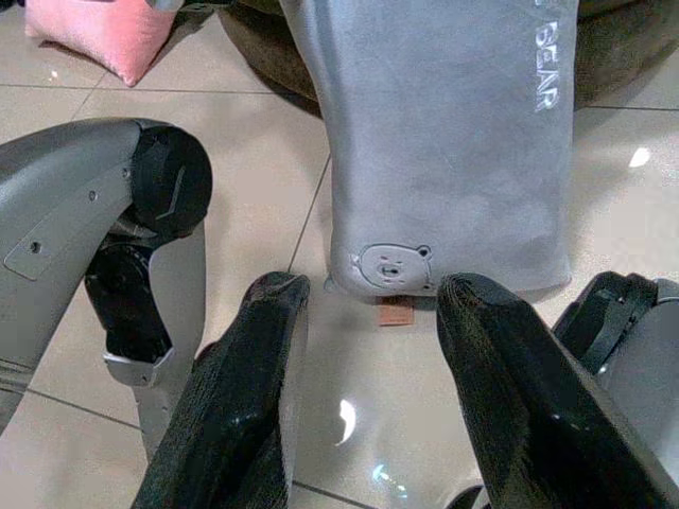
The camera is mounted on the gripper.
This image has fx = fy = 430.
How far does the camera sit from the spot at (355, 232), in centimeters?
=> 44.8 centimeters
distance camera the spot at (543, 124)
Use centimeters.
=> 34.4 centimeters
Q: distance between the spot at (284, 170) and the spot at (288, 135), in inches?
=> 2.8 inches
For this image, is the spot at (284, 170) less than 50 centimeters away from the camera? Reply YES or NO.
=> NO
